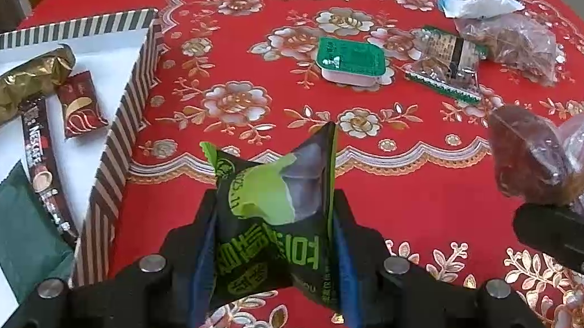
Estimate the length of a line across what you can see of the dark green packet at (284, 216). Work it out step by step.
True size ≈ 3.3 cm
Endpoints: (216, 218), (331, 216)
Size in the image = √((331 - 216)² + (218 - 216)²) = 115 px
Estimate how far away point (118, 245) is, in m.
0.167
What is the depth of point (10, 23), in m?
0.556
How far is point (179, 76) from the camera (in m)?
0.265
